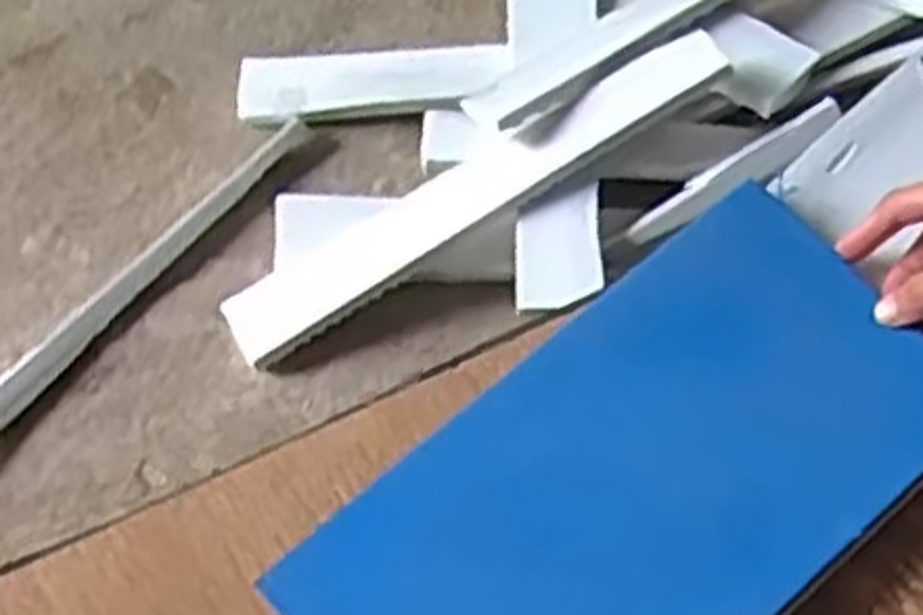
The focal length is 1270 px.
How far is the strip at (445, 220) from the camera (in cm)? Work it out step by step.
Edges: (235, 342), (716, 46)
True size ≈ 28.5 cm
Size in pixels = √((716 - 235)² + (342 - 46)²) = 565 px
Distance from the camera = focal length × true size / size in pixels = 1270 × 28.5 / 565 = 64.1 cm
